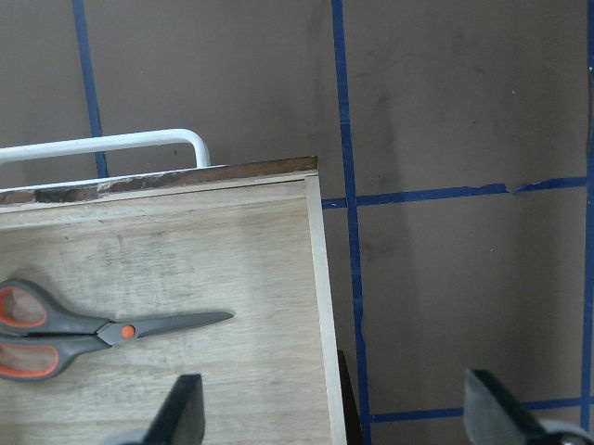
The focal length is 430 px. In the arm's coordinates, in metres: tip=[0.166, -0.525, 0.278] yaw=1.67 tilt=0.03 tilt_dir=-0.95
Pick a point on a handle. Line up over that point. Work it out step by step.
Handle: pixel (30, 359)
Spot straight below the gripper: (321, 288)
Error right in the picture: about -0.230 m
Error up in the picture: about -0.065 m
Picture right, in the arm's axes = (cos(yaw), sin(yaw)) = (cos(1.67), sin(1.67)) = (-0.099, 0.995)
Picture up, in the arm's axes = (-sin(yaw), cos(yaw)) = (-0.995, -0.099)
Move = error right * picture right + error up * picture up = -0.230 * (-0.099, 0.995) + (-0.065) * (-0.995, -0.099) = (0.087, -0.222) m
Target = tip + move = (0.166, -0.525) + (0.087, -0.222) = (0.253, -0.747) m
Distance to move = sqrt(0.087^2 + (-0.222)^2) = 0.238 m
Lined up before moving (within 0.02 m)? 0.238 >= 0.02, so no
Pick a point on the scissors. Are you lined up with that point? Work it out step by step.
Scissors: pixel (50, 336)
Spot straight below the gripper: (321, 288)
Error right in the picture: about -0.212 m
Error up in the picture: about -0.045 m
Picture right, in the arm's axes = (cos(yaw), sin(yaw)) = (cos(1.67), sin(1.67)) = (-0.099, 0.995)
Picture up, in the arm's axes = (-sin(yaw), cos(yaw)) = (-0.995, -0.099)
Move = error right * picture right + error up * picture up = -0.212 * (-0.099, 0.995) + (-0.045) * (-0.995, -0.099) = (0.066, -0.206) m
Target = tip + move = (0.166, -0.525) + (0.066, -0.206) = (0.232, -0.731) m
Distance to move = sqrt(0.066^2 + (-0.206)^2) = 0.216 m
Lined up (within 0.02 m)? 0.216 >= 0.02, so no
